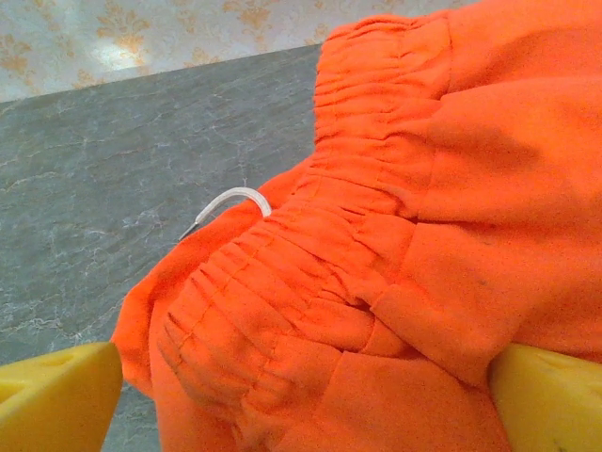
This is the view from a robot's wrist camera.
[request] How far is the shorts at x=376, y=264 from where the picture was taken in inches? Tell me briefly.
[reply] Maybe 3.8 in.
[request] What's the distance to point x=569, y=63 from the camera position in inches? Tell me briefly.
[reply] Maybe 3.7 in.
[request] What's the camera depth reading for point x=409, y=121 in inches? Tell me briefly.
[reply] Somewhere near 3.9 in.
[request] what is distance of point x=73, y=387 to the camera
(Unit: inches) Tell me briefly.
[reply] The depth is 3.0 in.
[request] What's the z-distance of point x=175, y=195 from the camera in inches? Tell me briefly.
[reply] I'd estimate 10.1 in.
